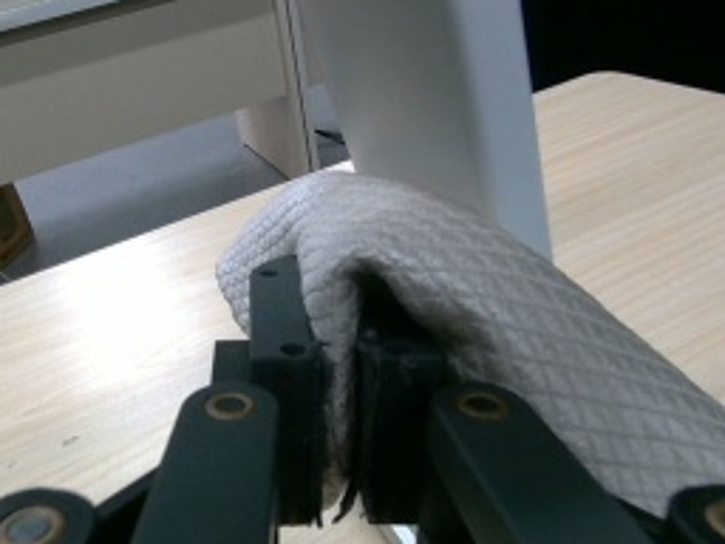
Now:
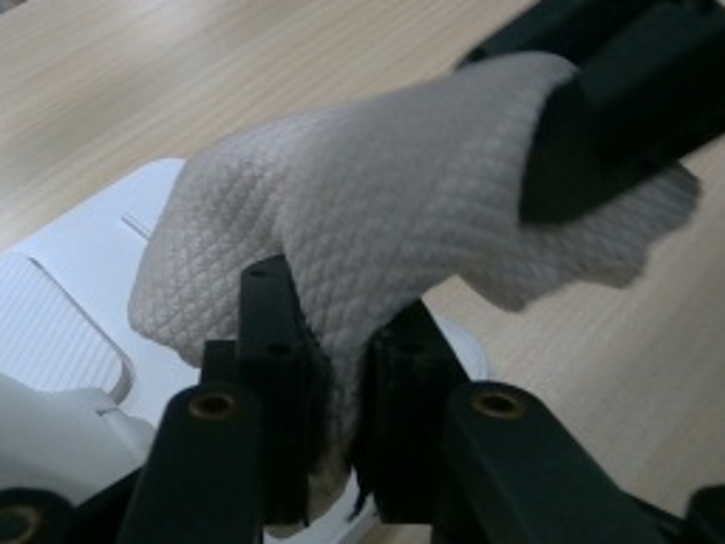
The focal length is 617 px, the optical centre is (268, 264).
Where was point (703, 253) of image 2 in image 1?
out of view
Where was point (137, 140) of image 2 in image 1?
hidden
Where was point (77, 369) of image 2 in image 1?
hidden
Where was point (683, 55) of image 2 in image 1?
out of view
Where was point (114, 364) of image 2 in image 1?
hidden
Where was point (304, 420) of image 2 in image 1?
on the gripper
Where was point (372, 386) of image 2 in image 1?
on the gripper
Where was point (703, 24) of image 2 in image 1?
out of view
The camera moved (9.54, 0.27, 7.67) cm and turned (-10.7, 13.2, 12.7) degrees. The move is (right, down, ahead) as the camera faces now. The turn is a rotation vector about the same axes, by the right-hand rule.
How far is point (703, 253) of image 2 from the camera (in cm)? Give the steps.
In image 1: out of view, so can't triangulate
Depth ≈ 19.8 cm
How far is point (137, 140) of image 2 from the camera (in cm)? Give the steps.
In image 1: hidden, so can't triangulate
Depth ≈ 30.8 cm
